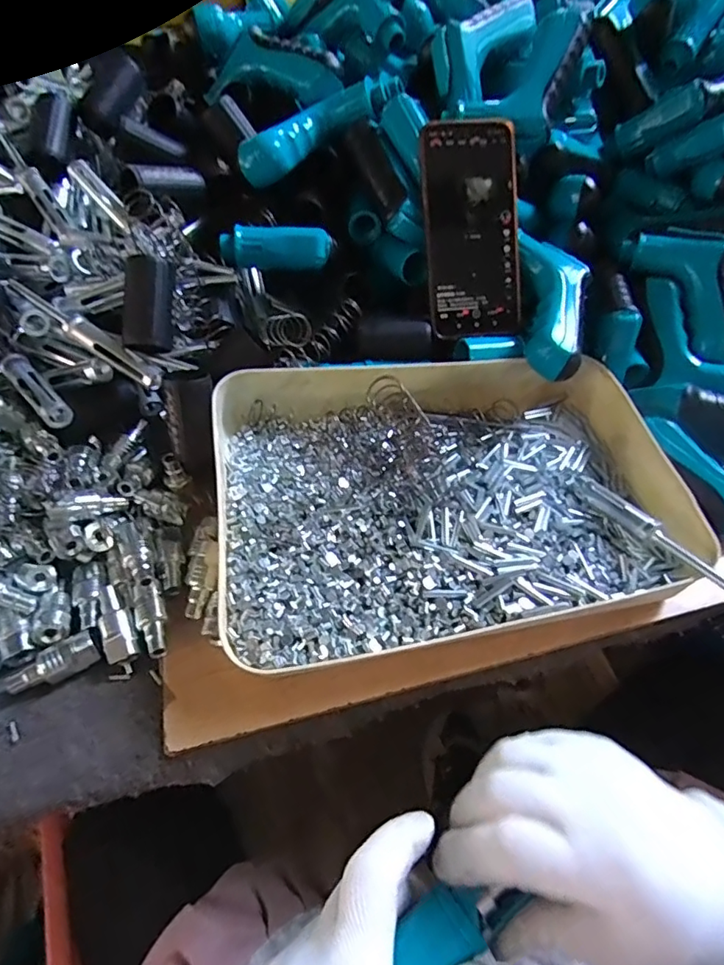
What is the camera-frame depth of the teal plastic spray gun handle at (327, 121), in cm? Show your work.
Opposite edges: (240, 172), (403, 86)
True span parallel to the image plane ≈ 15.6 cm
Span in pixels = √((403 - 240)² + (172 - 86)²) = 184 px
Focal length ≈ 530 px
Distance = focal length · true span / span in pixels = 530 · 15.6 / 184 = 44.9 cm
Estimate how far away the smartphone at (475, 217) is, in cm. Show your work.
Opposite edges: (465, 119), (474, 337)
True span parallel to the image plane ≈ 17.7 cm
Span in pixels = √((474 - 465)² + (337 - 119)²) = 218 px
Distance = focal length · true span / span in pixels = 530 · 17.7 / 218 = 43.0 cm
